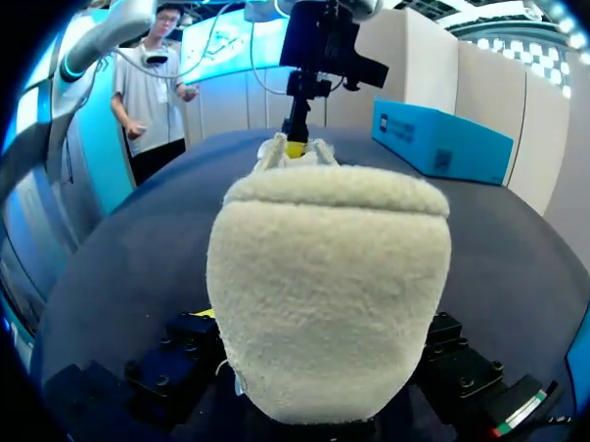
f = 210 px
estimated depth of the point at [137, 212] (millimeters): 281
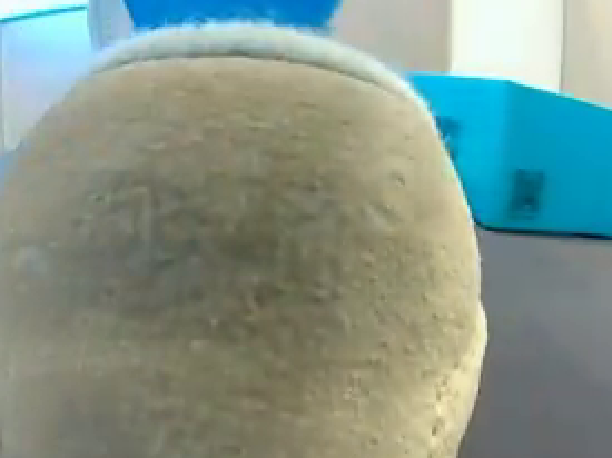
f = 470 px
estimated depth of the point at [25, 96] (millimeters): 1649
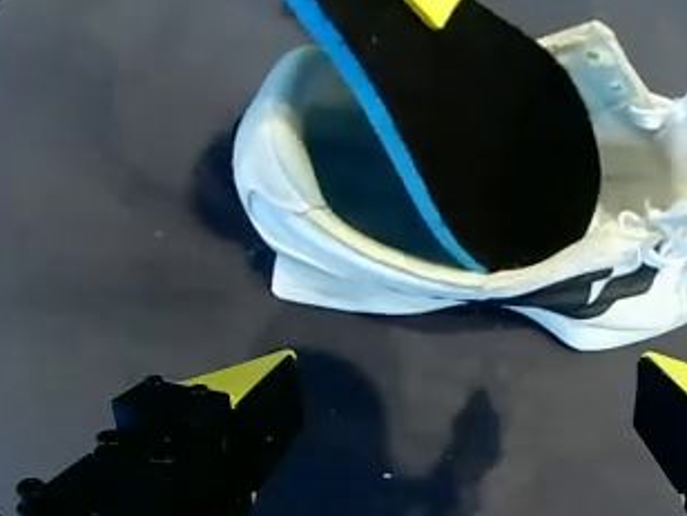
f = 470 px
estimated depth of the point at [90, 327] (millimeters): 226
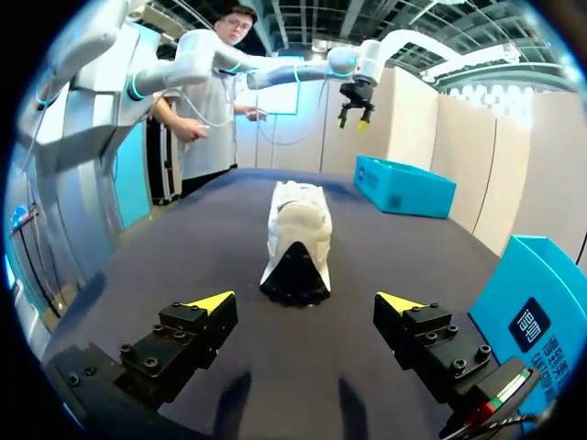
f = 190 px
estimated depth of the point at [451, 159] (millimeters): 1662
